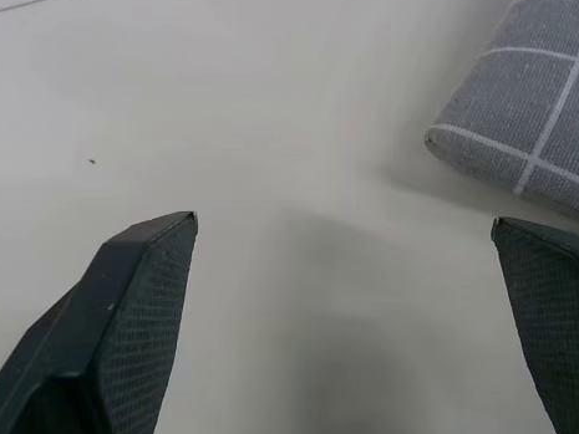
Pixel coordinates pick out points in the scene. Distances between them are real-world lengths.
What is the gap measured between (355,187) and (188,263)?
7.0cm

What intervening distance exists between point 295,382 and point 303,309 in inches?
0.70

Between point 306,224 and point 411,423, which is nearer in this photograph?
point 411,423

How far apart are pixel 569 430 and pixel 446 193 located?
0.286 ft

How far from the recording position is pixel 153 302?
0.076m

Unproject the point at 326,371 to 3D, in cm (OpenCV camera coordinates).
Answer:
(0.8, 3.3, 10.7)

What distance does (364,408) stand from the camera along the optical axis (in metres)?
0.102

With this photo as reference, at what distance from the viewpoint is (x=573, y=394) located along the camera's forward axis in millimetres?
70

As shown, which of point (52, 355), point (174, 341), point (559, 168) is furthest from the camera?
point (559, 168)

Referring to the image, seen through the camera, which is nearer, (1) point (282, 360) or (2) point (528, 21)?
(1) point (282, 360)

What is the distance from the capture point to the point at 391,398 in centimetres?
10.3

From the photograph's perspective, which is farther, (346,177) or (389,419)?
(346,177)

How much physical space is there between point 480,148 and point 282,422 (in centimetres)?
8.6

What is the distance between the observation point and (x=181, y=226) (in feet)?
0.296

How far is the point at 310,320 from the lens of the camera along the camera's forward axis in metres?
0.116

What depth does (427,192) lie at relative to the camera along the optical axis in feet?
0.488

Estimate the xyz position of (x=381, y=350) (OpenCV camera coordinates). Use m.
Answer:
(0.020, 0.029, 0.109)

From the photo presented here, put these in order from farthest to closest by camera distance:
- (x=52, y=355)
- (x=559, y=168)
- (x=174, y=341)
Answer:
(x=559, y=168), (x=174, y=341), (x=52, y=355)

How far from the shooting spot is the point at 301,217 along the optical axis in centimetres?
14.1

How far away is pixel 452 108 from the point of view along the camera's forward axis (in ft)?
0.467

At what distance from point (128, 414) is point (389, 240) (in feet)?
0.281

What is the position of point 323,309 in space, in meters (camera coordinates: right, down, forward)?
(0.008, 0.022, 0.118)
